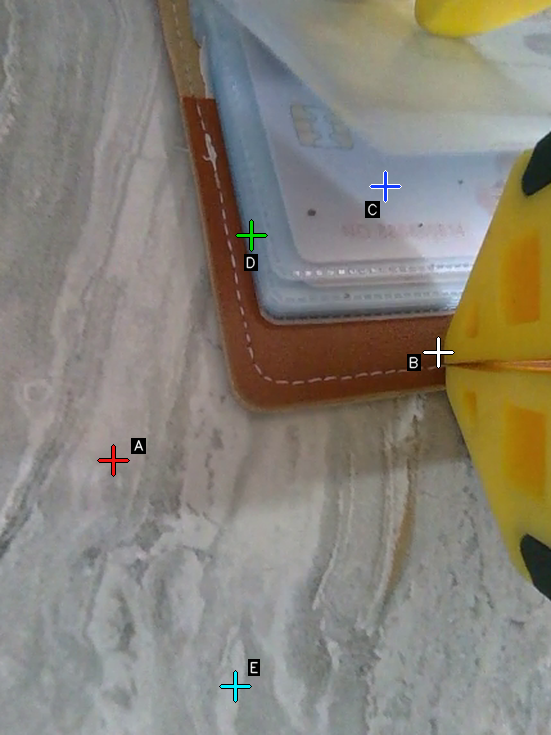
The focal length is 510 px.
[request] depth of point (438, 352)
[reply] about 89 mm
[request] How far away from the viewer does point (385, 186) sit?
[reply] about 92 mm
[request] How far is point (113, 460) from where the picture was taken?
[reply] about 70 mm
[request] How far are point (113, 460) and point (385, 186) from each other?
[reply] about 67 mm
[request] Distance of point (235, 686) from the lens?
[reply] about 65 mm
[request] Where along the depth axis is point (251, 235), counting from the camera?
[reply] about 83 mm
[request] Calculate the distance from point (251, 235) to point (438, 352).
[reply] about 39 mm
